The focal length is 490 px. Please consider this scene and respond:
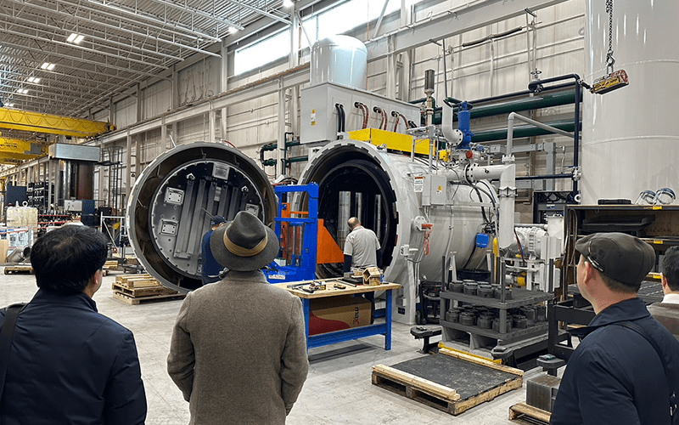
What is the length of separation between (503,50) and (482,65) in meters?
0.49

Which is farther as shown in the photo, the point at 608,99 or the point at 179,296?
the point at 179,296

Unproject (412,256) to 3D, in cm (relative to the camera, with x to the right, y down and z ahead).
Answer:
(91, 54, 600)

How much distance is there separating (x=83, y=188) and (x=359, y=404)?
49.5 ft

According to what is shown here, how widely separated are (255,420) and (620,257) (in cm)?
127

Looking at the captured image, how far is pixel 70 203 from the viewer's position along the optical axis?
46.8 ft

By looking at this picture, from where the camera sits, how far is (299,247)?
257 inches

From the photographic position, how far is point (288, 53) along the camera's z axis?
1353 centimetres

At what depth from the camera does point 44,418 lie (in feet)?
4.20

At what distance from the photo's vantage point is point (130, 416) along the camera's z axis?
1357mm

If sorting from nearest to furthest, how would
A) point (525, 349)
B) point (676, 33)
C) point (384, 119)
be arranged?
1. point (525, 349)
2. point (676, 33)
3. point (384, 119)

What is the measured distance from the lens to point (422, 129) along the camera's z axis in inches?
238

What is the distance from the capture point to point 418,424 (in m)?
3.24

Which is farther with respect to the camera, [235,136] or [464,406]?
[235,136]

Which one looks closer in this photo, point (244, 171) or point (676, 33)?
point (676, 33)

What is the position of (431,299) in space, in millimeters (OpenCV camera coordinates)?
(1135, 1072, 5996)

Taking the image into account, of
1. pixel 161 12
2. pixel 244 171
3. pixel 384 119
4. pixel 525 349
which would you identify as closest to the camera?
pixel 525 349

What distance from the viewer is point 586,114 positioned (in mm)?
5840

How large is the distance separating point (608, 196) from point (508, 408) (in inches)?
125

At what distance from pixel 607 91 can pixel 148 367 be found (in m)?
5.04

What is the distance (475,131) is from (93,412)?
9.33 metres

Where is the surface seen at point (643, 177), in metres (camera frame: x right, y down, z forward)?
(3.29, -0.38, 5.26)

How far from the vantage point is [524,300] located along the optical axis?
4523 mm
